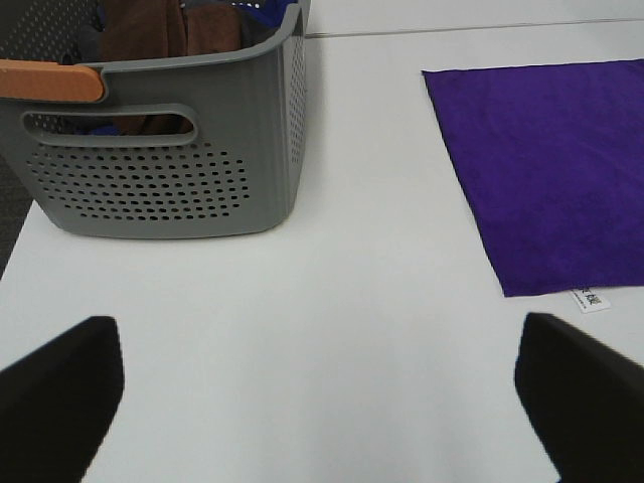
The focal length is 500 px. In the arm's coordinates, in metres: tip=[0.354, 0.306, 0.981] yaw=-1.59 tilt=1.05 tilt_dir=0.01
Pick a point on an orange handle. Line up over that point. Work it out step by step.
Orange handle: at (49, 82)
Where the gripper would land: below the picture
Offset right in the picture ≈ -0.168 m
Offset up in the picture ≈ 0.211 m
Picture right, in the arm's axes = (cos(yaw), sin(yaw)) = (cos(-1.59), sin(-1.59)) = (-0.019, -1.000)
Picture up, in the arm's axes = (-sin(yaw), cos(yaw)) = (1.000, -0.019)
Move = offset right × picture right + offset up × picture up = -0.168 × (-0.019, -1.000) + 0.211 × (1.000, -0.019) = (0.214, 0.164) m
New position = tip + move = (0.354, 0.306) + (0.214, 0.164) = (0.568, 0.470) m
Distance to move = √(0.214² + 0.164²) = 0.270 m
Lined up before the move (within 0.02 m)? 0.270 ≥ 0.02, so no
